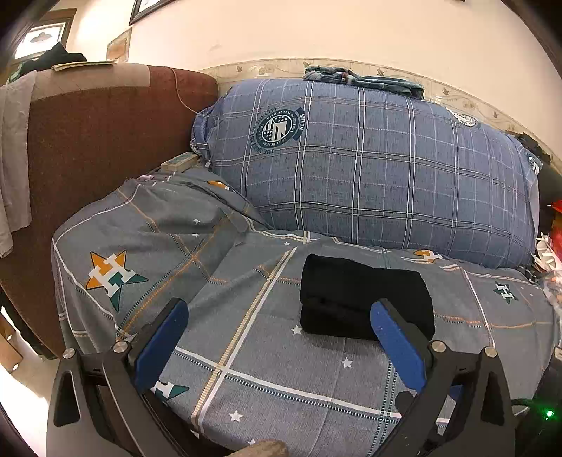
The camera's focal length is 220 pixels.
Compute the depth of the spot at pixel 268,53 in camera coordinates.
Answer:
The camera is 0.684 m from the spot at pixel 268,53.
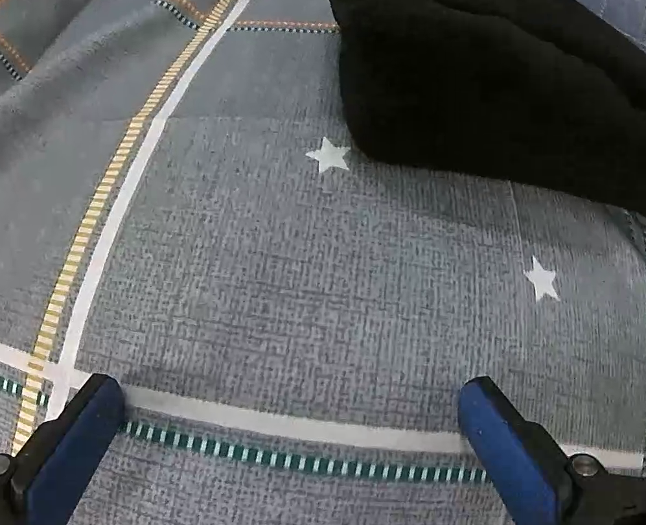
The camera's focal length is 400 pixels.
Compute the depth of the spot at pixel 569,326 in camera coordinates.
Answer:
The camera is 0.127 m from the spot at pixel 569,326.
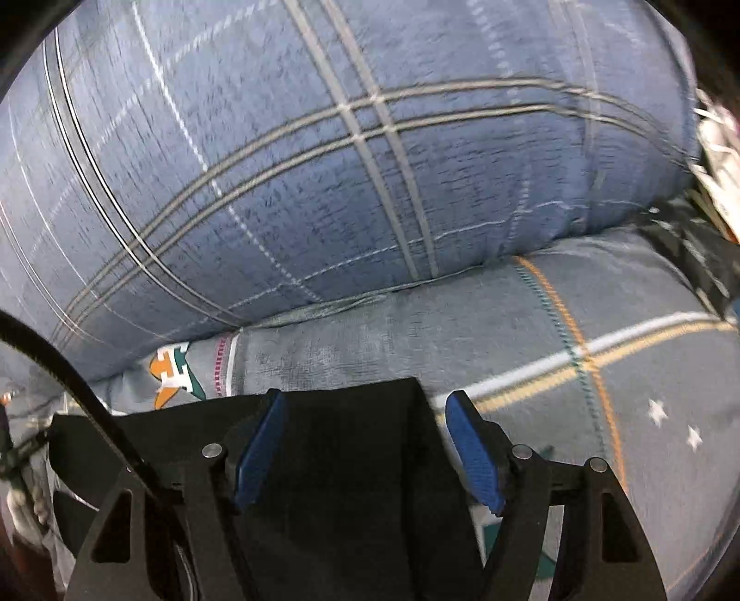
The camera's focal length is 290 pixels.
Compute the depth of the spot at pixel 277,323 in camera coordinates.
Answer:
The camera is 0.205 m from the spot at pixel 277,323.
